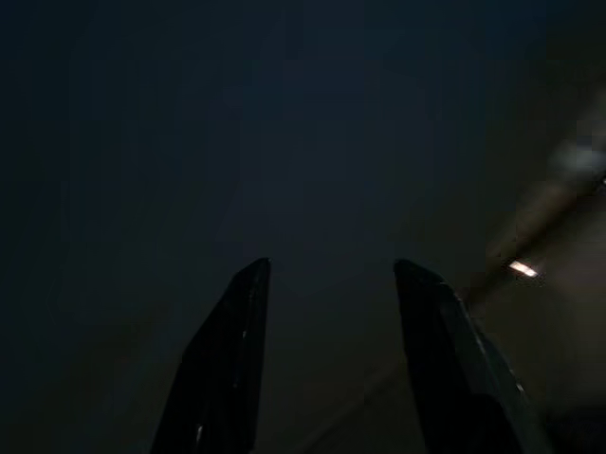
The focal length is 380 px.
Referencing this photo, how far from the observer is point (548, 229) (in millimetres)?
802

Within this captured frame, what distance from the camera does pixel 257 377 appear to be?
88 mm

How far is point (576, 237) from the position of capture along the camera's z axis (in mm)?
814

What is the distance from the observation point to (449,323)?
0.076 meters

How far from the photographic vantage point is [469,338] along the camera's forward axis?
2.84 inches
